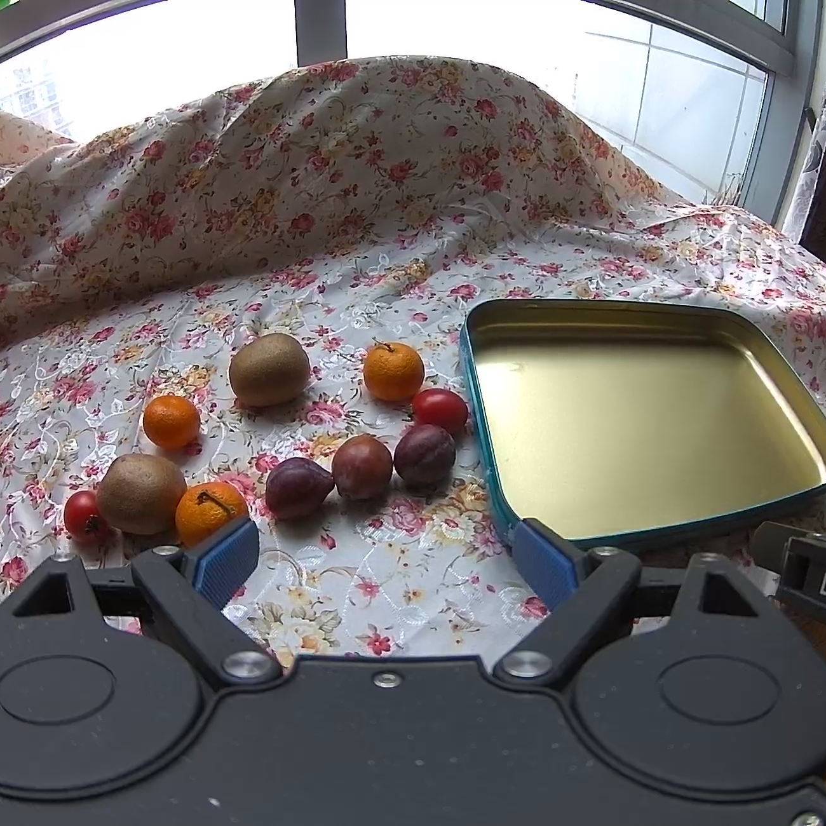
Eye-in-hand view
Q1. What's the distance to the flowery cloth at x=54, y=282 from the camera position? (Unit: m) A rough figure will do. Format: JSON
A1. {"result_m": 0.40}

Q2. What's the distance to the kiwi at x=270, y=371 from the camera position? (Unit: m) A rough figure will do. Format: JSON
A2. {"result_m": 0.31}

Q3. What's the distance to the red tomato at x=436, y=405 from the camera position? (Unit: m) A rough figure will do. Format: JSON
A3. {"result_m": 0.30}

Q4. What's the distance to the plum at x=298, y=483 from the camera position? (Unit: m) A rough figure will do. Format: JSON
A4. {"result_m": 0.26}

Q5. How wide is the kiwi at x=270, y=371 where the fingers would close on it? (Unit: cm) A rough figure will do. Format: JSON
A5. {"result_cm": 6}

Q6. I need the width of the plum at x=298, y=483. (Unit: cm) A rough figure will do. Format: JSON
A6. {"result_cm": 3}

